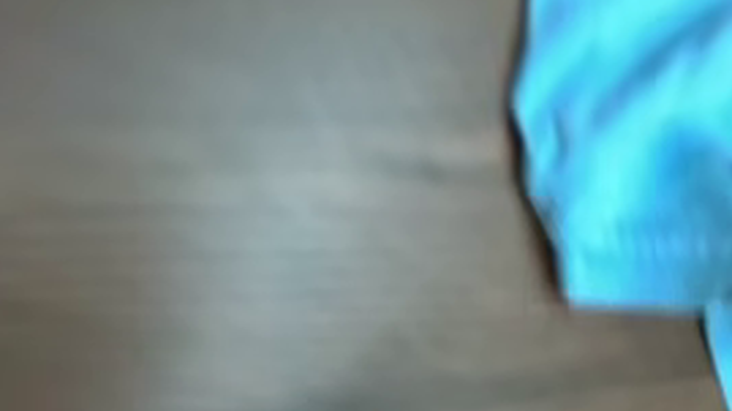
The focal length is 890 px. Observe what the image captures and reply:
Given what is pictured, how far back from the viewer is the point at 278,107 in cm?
23.6

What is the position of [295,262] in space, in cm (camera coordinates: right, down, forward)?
(-1.7, 1.5, 23.5)

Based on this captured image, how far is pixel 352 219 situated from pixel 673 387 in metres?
0.111

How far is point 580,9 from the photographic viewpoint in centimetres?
25.5

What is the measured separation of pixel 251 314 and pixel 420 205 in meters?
0.053

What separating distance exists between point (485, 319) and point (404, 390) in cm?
3.0

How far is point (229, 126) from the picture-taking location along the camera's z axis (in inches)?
9.16

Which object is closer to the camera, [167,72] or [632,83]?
[167,72]

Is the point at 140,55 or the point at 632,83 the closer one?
the point at 140,55

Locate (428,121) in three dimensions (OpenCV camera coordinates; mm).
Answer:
(18, -24, 246)

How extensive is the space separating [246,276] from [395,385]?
4.9cm

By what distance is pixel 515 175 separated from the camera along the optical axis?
25.2 centimetres

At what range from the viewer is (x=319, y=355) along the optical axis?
235 mm

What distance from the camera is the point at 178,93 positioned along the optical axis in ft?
0.754

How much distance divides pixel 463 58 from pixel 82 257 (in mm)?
112

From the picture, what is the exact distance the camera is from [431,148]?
246 millimetres

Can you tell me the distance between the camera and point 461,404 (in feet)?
0.801

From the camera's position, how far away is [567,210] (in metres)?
0.250

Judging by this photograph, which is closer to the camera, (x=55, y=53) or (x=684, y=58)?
(x=55, y=53)

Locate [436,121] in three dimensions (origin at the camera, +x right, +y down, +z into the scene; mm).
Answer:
(20, -24, 246)

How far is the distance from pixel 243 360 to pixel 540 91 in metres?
0.110
